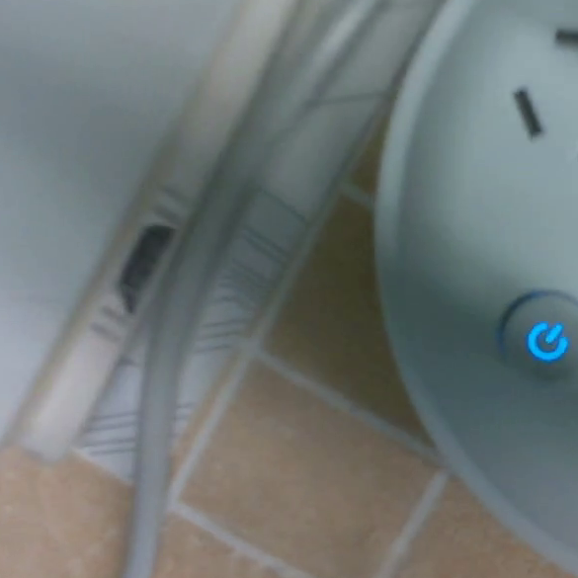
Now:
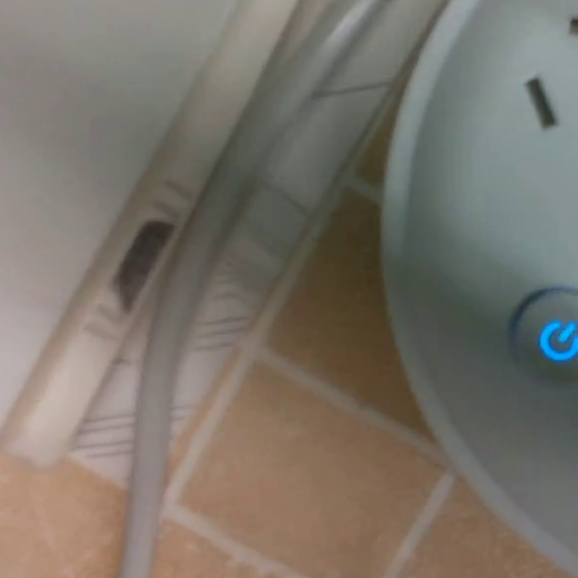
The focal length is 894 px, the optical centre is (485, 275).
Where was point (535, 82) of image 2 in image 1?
[522, 92]
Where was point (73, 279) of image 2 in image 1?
[76, 283]
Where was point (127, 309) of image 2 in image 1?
[131, 311]
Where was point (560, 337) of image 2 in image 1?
[547, 338]
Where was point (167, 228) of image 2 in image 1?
[168, 233]
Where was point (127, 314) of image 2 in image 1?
[131, 316]
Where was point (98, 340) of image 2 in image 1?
[103, 340]
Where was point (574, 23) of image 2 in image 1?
[559, 35]
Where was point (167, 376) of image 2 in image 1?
[169, 376]
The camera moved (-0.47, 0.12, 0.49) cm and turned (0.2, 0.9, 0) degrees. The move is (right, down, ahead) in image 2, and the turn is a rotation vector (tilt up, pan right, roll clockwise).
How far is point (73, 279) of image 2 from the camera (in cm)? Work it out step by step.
Same point in image 1: (76, 283)
Lens distortion: small
Without the rotation = (76, 283) rotated by (-0.2, -0.9, 0) degrees = (59, 286)
Shift in x = 59 − 73 = -14 px
Pixels from centre = 59 − 485 = -426 px
Depth = (focal length × move right − pixels from centre × move ahead) ÷ shift = (894 × (-0.47) − (-426) × 0.49) ÷ (-14) = (-420.18 − (-208.74)) ÷ (-14) = -211.44 ÷ (-14) = 15.1 cm
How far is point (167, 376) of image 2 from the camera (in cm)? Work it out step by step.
Same point in image 1: (169, 376)
Lens distortion: small
Without the rotation = (169, 376) rotated by (-0.2, -0.9, 0) degrees = (153, 380)
Shift in x = 153 − 167 = -14 px
Pixels from centre = 153 − 485 = -332 px
Depth = (focal length × move right − pixels from centre × move ahead) ÷ shift = (894 × (-0.47) − (-332) × 0.49) ÷ (-14) = (-420.18 − (-162.68)) ÷ (-14) = -257.5 ÷ (-14) = 18.4 cm
